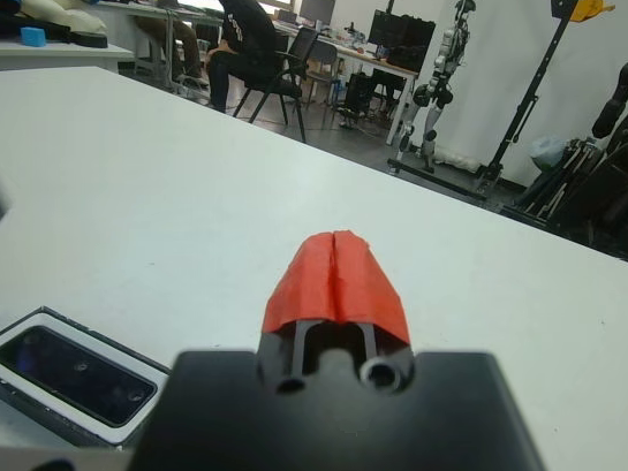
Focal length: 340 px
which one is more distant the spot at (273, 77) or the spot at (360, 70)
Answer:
the spot at (360, 70)
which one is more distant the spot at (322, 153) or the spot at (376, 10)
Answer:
the spot at (376, 10)
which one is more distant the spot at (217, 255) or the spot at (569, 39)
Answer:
the spot at (569, 39)
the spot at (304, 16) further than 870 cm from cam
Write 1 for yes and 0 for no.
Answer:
0
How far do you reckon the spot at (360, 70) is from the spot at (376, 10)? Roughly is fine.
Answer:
62 cm
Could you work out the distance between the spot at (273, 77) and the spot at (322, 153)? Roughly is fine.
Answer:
253 cm
